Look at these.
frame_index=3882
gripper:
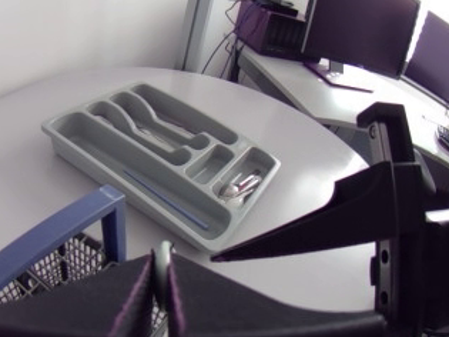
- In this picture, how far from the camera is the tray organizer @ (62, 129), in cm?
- 51.7 cm
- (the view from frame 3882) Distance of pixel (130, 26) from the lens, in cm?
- 97.0 cm
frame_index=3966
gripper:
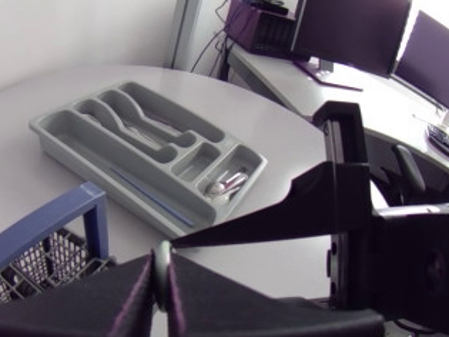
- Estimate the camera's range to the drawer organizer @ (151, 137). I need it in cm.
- 62.9 cm
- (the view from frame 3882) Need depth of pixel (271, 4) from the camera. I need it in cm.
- 125.1 cm
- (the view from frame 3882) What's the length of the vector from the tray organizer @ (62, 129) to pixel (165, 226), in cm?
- 26.1 cm
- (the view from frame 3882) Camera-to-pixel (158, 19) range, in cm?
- 110.1 cm
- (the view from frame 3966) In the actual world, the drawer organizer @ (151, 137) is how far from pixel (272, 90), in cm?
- 60.5 cm
